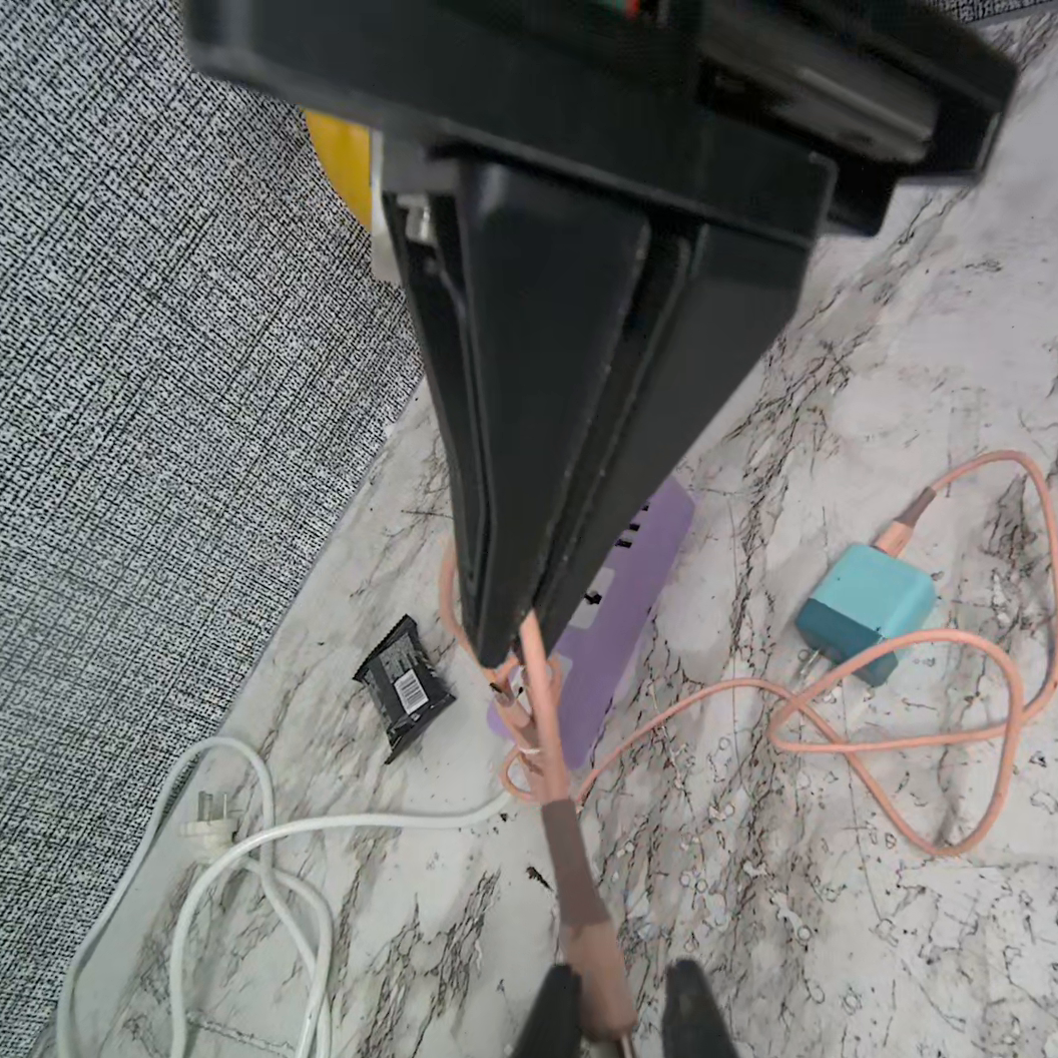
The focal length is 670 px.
Please work out how wide the teal cube charger is. In m, please. Reply in plain English. -> A grasp on the teal cube charger requires a jaw opening of about 0.04 metres.
Tell me which of the teal cube charger and the purple power strip sits nearer to the lens. Reply in plain English. -> The nearer to the camera, of the teal cube charger and the purple power strip, is the teal cube charger.
